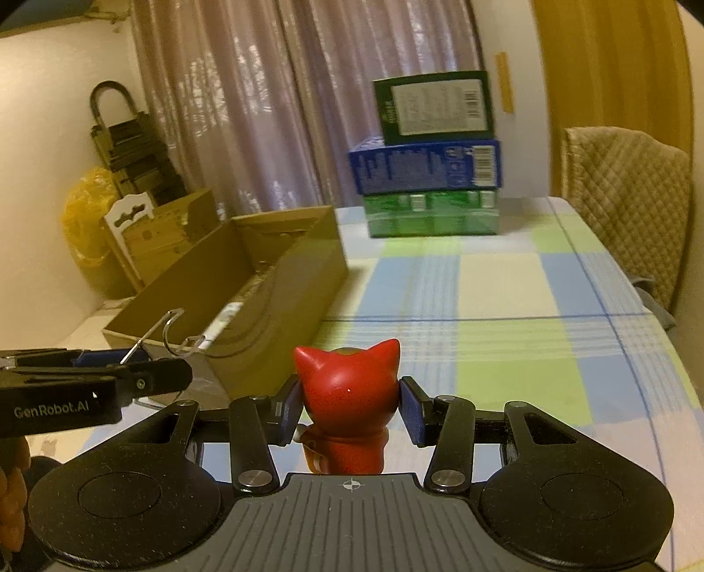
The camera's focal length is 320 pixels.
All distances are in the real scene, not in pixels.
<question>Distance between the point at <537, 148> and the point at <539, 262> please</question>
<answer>0.467 m.</answer>
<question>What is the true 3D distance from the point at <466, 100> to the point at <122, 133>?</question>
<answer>1.942 m.</answer>
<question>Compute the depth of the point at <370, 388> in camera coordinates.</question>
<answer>0.123 m.</answer>
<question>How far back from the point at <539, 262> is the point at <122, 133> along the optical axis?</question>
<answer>0.919 m.</answer>
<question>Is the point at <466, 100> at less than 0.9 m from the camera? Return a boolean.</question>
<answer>True</answer>
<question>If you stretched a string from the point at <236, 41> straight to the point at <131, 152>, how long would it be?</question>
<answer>0.879 m.</answer>
